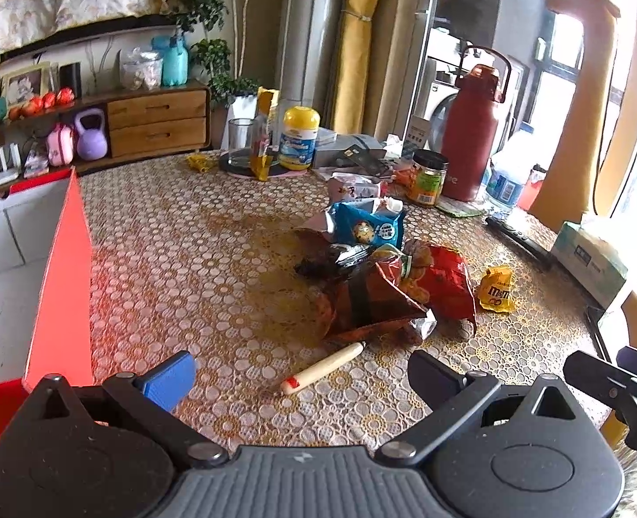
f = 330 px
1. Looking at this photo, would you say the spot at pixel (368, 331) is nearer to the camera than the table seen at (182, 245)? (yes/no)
yes
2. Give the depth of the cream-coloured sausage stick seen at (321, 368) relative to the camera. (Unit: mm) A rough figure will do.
243 millimeters, roughly.
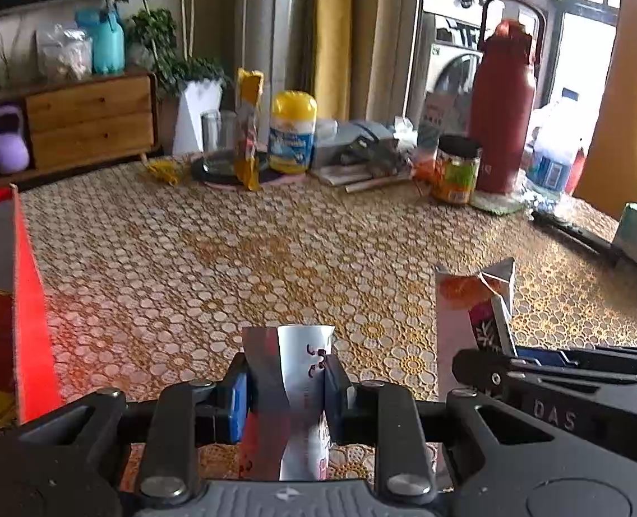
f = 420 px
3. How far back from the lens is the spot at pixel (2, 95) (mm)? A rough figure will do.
Roughly 1153 millimeters.
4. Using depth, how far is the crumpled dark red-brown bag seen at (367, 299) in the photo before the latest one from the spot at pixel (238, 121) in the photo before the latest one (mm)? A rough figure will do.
Estimated: 414 millimeters.
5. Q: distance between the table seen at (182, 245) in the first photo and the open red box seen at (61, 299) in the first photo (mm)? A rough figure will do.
Roughly 193 millimeters.
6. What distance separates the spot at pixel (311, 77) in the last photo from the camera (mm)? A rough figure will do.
About 1554 millimeters.
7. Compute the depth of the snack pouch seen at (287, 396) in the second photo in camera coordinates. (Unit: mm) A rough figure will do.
120 millimeters.
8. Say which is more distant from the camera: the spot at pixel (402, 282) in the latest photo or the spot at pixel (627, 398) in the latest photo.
The spot at pixel (402, 282) in the latest photo, by depth.
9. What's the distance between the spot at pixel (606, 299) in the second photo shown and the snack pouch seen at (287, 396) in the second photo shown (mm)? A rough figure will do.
Looks like 430 millimeters.
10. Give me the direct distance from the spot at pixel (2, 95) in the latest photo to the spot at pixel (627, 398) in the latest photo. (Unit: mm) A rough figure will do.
I get 1768 millimeters.
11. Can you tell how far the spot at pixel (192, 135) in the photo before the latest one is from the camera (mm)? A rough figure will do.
It's 1473 millimeters away.
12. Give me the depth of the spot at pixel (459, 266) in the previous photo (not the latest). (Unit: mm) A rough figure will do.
Its depth is about 314 millimeters.
